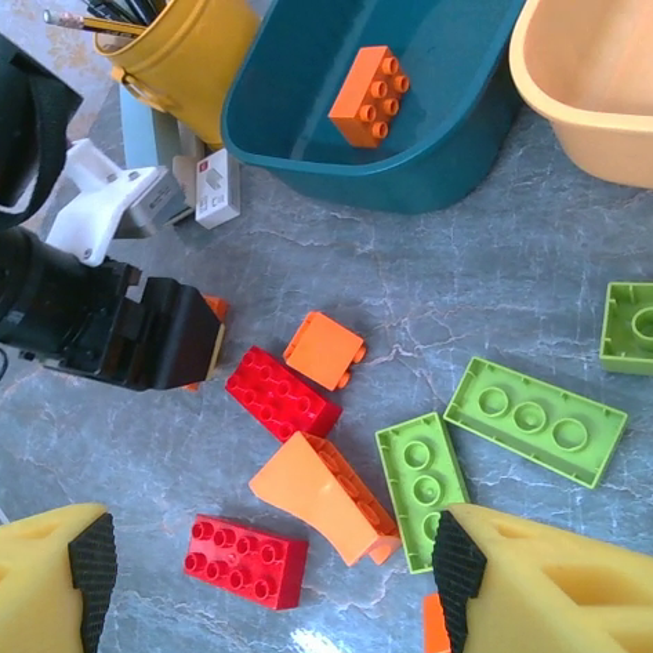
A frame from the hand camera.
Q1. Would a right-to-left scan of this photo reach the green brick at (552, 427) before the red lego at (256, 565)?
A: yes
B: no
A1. A

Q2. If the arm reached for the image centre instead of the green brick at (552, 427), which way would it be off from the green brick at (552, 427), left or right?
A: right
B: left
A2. B

